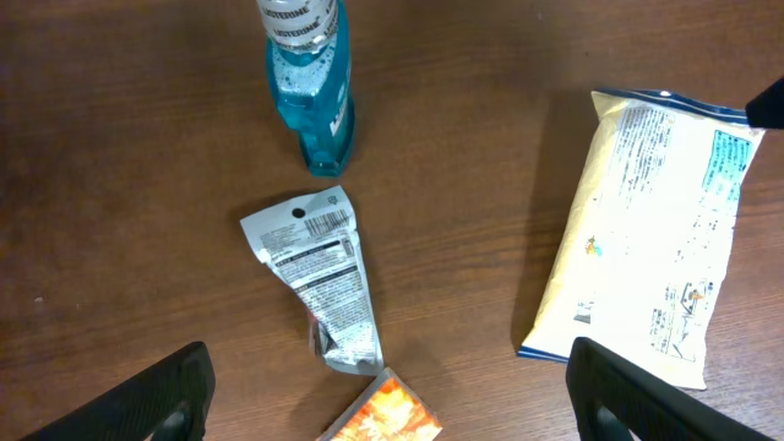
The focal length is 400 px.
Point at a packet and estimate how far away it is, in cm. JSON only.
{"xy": [300, 233], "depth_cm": 28.0}
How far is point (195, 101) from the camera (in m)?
0.313
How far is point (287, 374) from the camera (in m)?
0.288
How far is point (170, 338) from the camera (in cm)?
28.6
